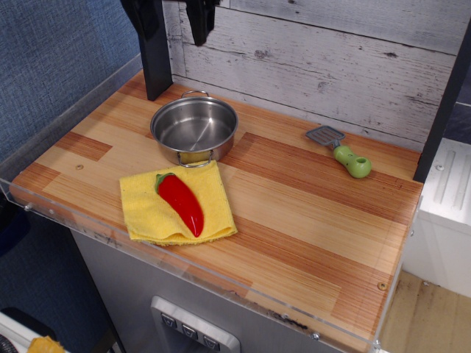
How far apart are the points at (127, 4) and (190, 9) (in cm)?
6.0
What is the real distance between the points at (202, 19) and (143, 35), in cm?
7.0
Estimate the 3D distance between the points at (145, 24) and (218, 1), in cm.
7.9
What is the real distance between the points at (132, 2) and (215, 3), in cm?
7.5
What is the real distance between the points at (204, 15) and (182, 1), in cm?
2.4
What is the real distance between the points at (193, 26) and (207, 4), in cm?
2.3
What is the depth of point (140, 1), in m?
0.40
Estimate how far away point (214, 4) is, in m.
0.37
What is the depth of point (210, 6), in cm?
38.4
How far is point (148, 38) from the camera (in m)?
0.42
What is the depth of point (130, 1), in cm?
38.7
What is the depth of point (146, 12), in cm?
41.0
